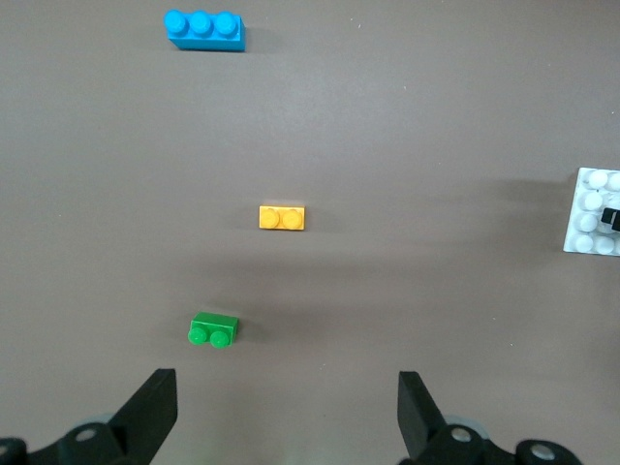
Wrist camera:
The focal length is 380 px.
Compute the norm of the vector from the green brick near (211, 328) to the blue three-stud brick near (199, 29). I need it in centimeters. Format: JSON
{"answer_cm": 39.4}
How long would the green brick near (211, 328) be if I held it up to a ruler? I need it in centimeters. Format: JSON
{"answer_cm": 6.5}
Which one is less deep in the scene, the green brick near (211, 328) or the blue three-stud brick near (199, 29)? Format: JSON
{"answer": "blue three-stud brick"}
